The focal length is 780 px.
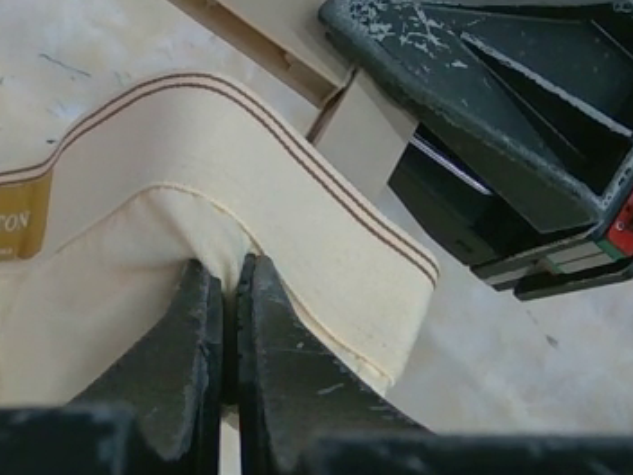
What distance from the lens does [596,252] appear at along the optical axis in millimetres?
195

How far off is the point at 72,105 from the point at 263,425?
11.29 inches

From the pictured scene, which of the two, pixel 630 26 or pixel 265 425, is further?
pixel 630 26

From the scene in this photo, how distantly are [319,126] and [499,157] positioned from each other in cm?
4.3

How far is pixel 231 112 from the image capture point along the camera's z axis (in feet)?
0.510

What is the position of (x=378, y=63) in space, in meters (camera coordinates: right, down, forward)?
(0.014, -0.041, 0.185)

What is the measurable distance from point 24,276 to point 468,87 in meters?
0.115

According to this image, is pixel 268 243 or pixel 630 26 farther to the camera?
pixel 630 26

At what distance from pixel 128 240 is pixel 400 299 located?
2.29 inches

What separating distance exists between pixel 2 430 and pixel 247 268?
0.340 feet

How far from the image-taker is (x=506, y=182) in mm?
192

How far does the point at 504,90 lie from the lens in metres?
0.196

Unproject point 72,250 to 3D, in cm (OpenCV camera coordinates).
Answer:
(-5.2, 0.3, 16.0)

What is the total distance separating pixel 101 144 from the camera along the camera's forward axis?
0.164 meters

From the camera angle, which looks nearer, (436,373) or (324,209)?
(324,209)

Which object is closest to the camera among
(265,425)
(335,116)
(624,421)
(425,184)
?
(265,425)

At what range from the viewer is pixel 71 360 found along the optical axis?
16.0 cm

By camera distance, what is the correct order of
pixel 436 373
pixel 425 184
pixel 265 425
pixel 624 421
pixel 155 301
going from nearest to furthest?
pixel 265 425
pixel 155 301
pixel 425 184
pixel 436 373
pixel 624 421

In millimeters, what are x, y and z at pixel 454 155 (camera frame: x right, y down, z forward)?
(35, -22, 207)

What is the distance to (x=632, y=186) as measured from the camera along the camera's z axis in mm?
188

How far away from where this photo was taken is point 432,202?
0.719 feet

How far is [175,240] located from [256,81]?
0.239 m

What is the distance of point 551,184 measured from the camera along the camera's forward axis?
0.600 ft
